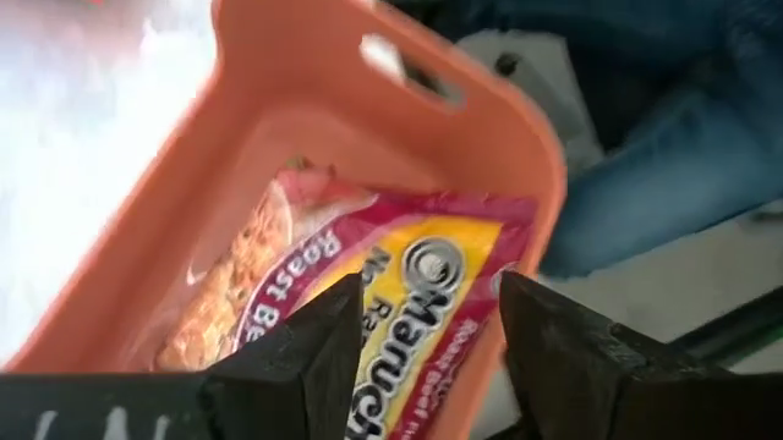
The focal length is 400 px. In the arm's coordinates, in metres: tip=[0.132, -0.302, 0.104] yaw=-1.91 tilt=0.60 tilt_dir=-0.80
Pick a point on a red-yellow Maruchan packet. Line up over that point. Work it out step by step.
Red-yellow Maruchan packet: at (318, 246)
Spot straight below the gripper: (388, 294)
Error right in the image ~ -0.026 m
Error up in the image ~ 0.019 m
Image right, in the arm's axes = (cos(yaw), sin(yaw)) = (cos(-1.91), sin(-1.91)) = (-0.333, -0.943)
Image up, in the arm's axes = (-sin(yaw), cos(yaw)) = (0.943, -0.333)
Move = error right * image right + error up * image up = -0.026 * (-0.333, -0.943) + 0.019 * (0.943, -0.333) = (0.027, 0.018) m
Target = tip + move = (0.132, -0.302) + (0.027, 0.018) = (0.159, -0.284) m
Length of the move = sqrt(0.027**2 + 0.018**2) = 0.032 m
Lined up before moving (within 0.02 m)? 0.032 >= 0.02, so no
